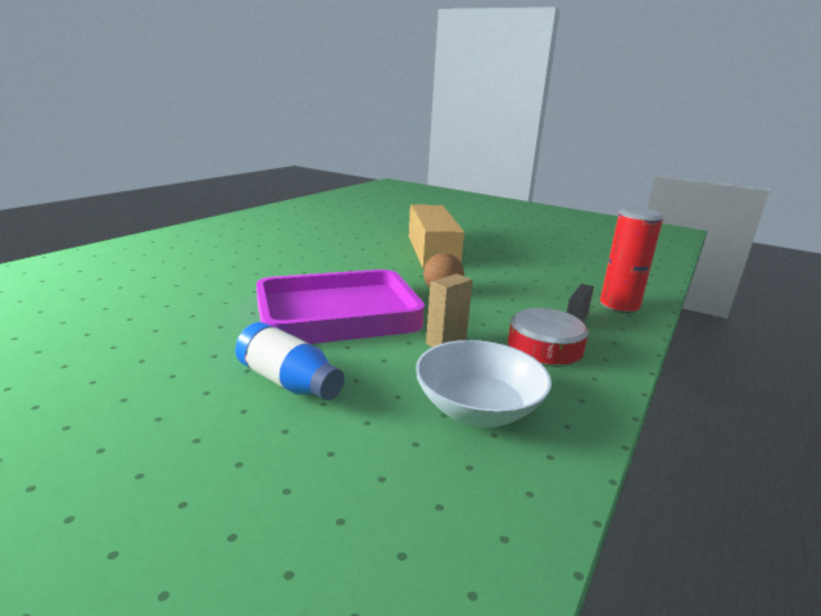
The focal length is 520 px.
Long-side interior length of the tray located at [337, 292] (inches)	6.8
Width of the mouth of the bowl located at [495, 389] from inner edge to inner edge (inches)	4.6
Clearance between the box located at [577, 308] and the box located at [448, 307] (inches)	5.3
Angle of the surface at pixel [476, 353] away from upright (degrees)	29
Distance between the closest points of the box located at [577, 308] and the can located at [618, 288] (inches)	1.5
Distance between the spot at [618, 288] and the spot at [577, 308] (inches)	3.8
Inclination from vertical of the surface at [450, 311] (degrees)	0
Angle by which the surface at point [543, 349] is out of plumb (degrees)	0
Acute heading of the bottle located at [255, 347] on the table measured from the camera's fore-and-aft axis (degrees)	53
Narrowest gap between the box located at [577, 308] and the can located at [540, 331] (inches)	1.1
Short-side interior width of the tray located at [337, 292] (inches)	5.1
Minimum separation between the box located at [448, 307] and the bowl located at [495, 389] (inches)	1.6
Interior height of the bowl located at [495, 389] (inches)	1.1
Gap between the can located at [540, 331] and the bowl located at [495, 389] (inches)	1.7
